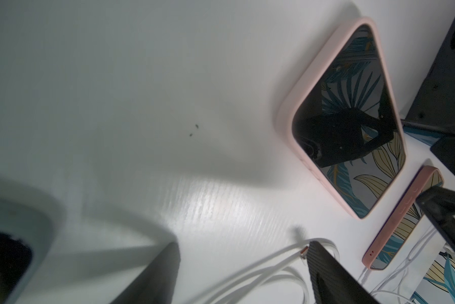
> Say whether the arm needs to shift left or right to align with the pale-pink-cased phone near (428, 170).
I'm going with right.
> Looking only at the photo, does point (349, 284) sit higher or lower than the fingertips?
Point (349, 284) is lower in the photo.
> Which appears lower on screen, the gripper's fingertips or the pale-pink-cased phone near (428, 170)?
The gripper's fingertips are lower in the photo.
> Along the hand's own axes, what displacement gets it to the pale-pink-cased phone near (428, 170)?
Move 23.4 cm right, 2.9 cm down and 11.9 cm forward.
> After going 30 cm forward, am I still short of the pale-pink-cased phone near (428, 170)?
No
